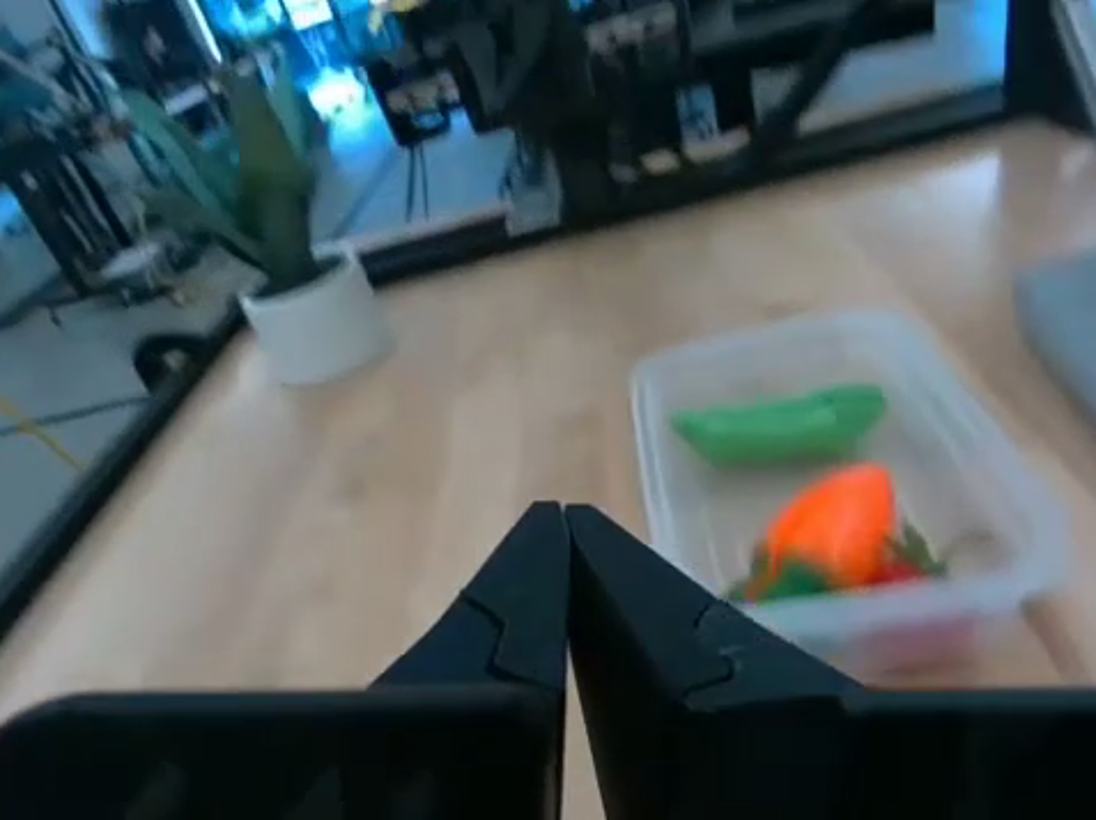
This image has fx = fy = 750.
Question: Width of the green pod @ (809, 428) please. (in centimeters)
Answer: About 3 centimeters.

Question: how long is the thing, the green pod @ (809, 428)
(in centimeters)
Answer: About 9 centimeters.

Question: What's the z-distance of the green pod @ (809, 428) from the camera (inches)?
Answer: About 13 inches.

